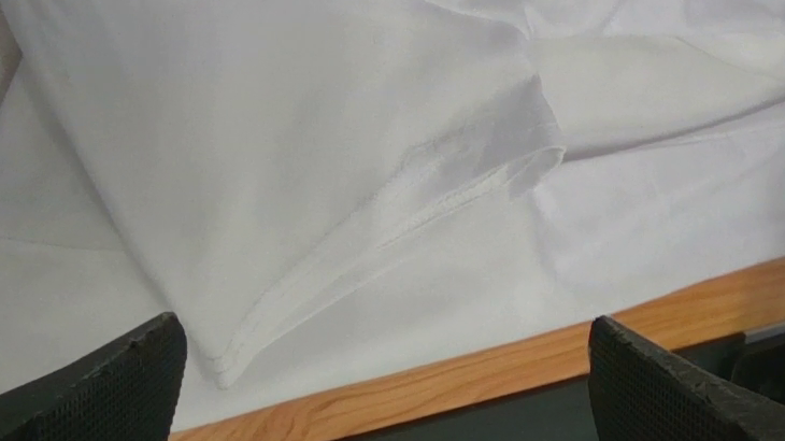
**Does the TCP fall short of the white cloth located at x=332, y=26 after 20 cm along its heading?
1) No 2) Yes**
1

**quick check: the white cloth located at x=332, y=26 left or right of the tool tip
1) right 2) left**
2

